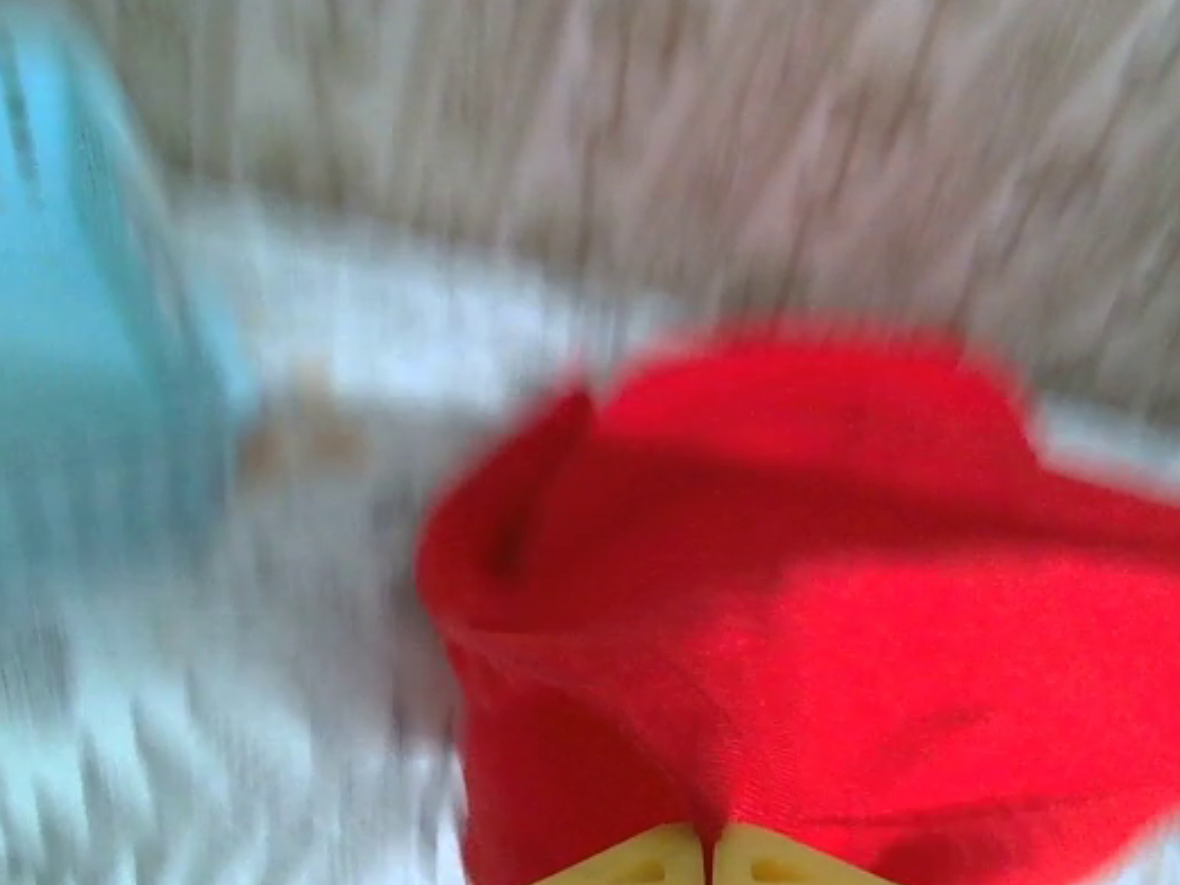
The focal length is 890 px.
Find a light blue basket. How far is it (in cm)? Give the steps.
Position in the image: (105, 389)
Endpoints: (106, 71), (106, 566)
Span in the image = 566 − 71 = 495 px
Physical span ≈ 20.2 cm
Distance from the camera = focal length × physical span / span in the image = 890 × 20.2 / 495 = 36.3 cm
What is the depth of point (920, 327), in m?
0.643
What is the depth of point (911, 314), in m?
0.630
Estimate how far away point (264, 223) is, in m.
0.467
